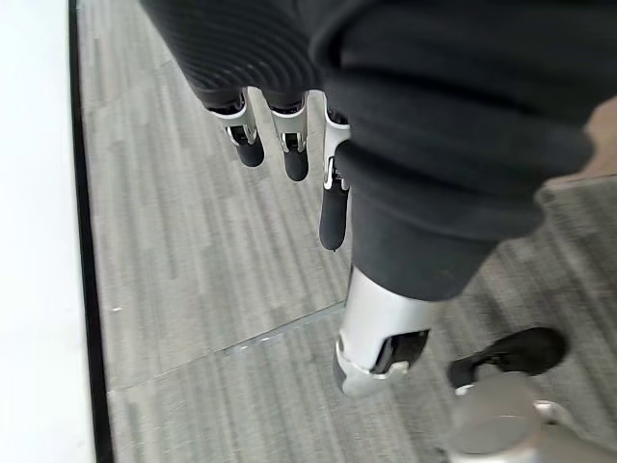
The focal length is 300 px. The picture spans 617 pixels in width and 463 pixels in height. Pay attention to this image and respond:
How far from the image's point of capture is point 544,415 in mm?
230

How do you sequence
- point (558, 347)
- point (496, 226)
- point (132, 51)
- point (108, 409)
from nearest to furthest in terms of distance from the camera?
1. point (496, 226)
2. point (558, 347)
3. point (108, 409)
4. point (132, 51)

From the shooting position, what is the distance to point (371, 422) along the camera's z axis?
1.721 ft

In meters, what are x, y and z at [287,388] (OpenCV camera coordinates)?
(-0.054, 0.271, 0.583)

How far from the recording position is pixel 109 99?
0.996 meters

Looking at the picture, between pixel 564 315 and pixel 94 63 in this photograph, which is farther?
pixel 94 63

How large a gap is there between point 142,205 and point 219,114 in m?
0.820

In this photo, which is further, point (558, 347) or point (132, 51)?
point (132, 51)

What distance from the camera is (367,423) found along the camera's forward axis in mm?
526

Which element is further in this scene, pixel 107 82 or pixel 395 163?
pixel 107 82

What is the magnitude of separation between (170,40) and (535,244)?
23.69 inches

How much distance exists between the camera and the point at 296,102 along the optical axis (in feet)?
0.419

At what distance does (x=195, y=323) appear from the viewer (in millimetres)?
681

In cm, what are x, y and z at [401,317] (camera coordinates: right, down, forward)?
(2.1, 1.7, 7.4)

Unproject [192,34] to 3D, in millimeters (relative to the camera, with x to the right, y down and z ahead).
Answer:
(-28, -48, 68)

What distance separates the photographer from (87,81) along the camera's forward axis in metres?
1.067

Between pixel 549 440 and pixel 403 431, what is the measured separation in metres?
0.342

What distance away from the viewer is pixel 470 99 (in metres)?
0.046

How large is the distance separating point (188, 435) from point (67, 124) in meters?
0.982

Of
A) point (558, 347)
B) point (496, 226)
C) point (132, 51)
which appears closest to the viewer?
point (496, 226)

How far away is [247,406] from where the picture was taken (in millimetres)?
600

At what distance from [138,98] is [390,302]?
3.784ft
